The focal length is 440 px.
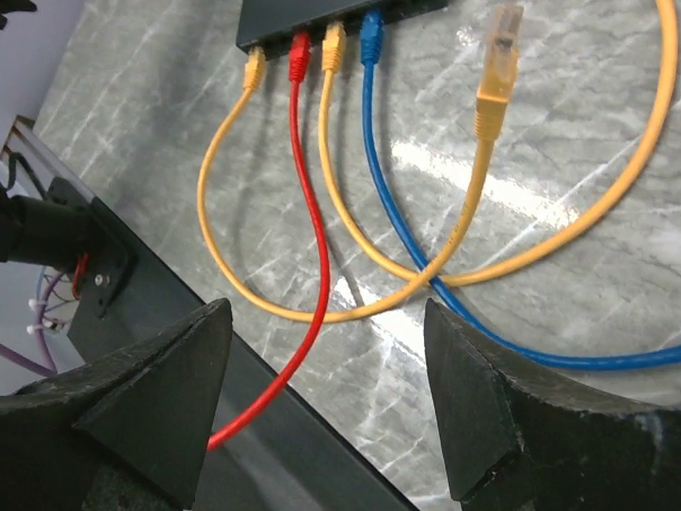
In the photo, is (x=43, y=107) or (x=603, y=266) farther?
(x=43, y=107)

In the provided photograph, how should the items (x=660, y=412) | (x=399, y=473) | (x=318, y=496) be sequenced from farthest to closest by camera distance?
(x=318, y=496) → (x=399, y=473) → (x=660, y=412)

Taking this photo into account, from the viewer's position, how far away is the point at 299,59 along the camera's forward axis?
0.307 metres

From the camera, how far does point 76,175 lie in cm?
49.5

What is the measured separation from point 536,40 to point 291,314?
0.212 meters

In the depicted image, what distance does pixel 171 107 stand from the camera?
16.34 inches

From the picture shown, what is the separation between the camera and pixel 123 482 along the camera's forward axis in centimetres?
7.8

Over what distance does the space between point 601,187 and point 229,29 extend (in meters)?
0.328

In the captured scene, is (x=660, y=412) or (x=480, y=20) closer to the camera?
(x=660, y=412)

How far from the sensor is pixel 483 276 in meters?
0.228

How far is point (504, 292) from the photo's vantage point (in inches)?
8.83

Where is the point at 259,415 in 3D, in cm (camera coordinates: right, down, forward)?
(-5.3, 10.6, 29.2)

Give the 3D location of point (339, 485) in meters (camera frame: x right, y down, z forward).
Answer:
(0.000, 0.132, 0.252)

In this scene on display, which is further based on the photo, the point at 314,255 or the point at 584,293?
the point at 314,255

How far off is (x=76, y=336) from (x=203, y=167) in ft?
0.791

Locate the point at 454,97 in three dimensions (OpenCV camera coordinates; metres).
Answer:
(0.067, -0.092, 0.258)

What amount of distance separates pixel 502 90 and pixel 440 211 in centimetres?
14.9

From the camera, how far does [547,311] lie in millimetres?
212

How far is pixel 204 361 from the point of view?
121 millimetres

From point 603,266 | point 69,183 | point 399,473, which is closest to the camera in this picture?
point 603,266

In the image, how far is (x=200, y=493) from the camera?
30.7 centimetres

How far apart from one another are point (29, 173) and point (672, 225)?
657 mm

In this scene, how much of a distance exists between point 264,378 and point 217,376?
0.170 m
